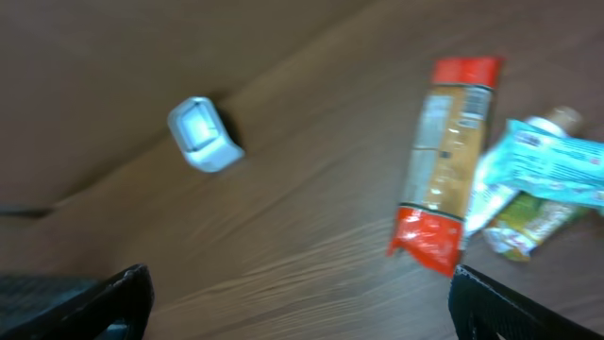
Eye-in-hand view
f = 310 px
how far is it the surface at column 375, row 280 to the surface at column 128, row 157 Answer: 26.8 inches.
The surface at column 118, row 63 or the surface at column 491, row 245, which one's closer? Answer: The surface at column 491, row 245.
Compute the depth of the surface at column 128, row 157 in camera coordinates. Answer: 31.1 inches.
Range to the surface at column 574, row 77? Answer: 15.5 inches.
Camera-to-surface at column 252, row 125 range? Answer: 24.6 inches.
